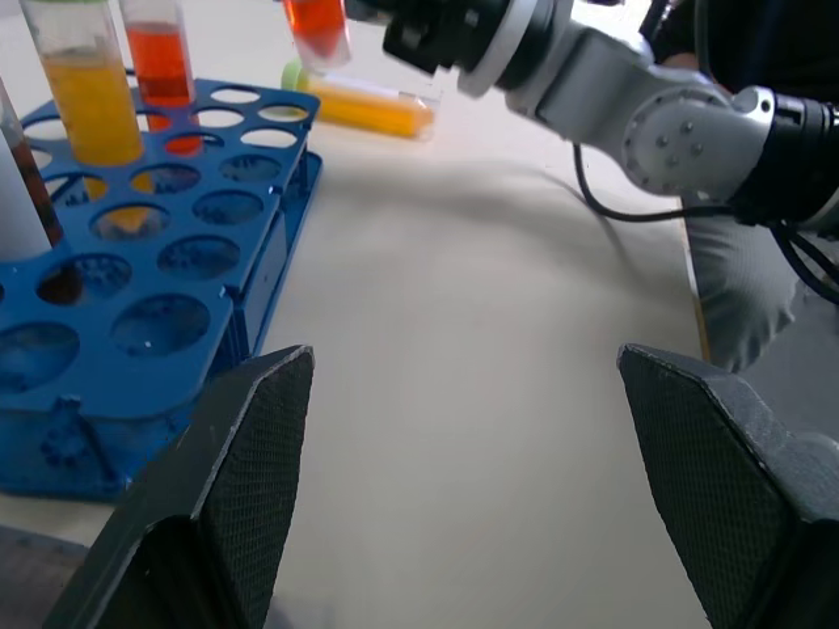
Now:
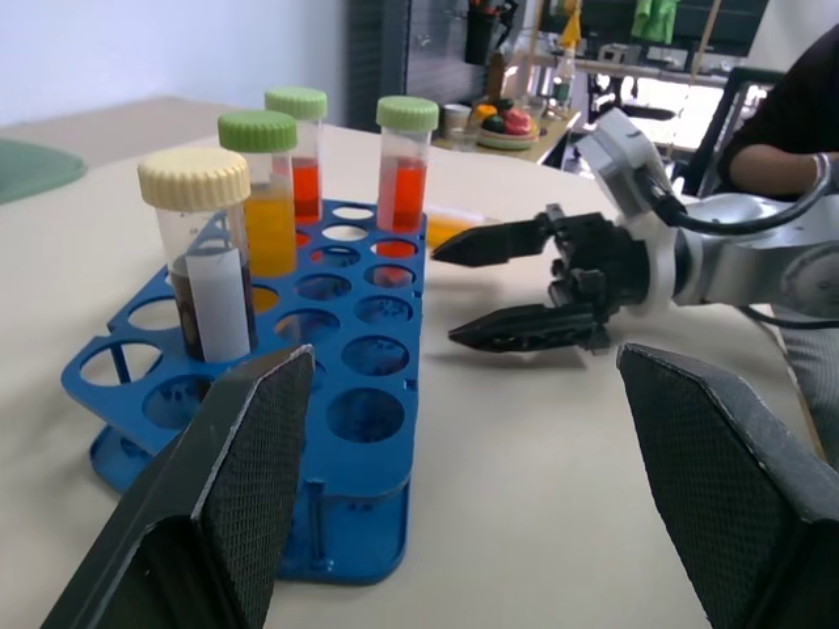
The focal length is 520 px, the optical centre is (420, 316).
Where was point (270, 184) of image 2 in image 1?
[97, 50]
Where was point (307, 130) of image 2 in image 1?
out of view
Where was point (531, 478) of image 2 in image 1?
[412, 383]
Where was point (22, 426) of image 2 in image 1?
out of view
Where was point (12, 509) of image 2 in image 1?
out of view
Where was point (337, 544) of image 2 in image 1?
hidden
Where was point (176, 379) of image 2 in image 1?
out of view
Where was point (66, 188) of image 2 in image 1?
out of view
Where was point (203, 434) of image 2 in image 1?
on the gripper
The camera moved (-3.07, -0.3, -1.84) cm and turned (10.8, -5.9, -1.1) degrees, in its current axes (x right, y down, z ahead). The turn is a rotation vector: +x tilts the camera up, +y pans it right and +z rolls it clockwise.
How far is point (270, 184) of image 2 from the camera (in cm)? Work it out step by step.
Same point in image 1: (97, 50)
Lens distortion: small
Without the rotation = (97, 50) rotated by (-10.8, 5.9, 1.1) degrees = (190, 170)
Disparity in x = 190 − 270 = -80 px
Pixels from centre = 190 − 420 = -230 px
Depth = (focal length × move right − pixels from centre × move ahead) / disparity = (520 × (-3.07) − (-230) × (-1.84)) / (-80) = (-1596.4 − 423.2) / (-80) = -2019.6 / (-80) = 25.2 cm
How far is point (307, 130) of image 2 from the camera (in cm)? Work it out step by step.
Same point in image 1: out of view, so can't triangulate
Depth ≈ 30.6 cm
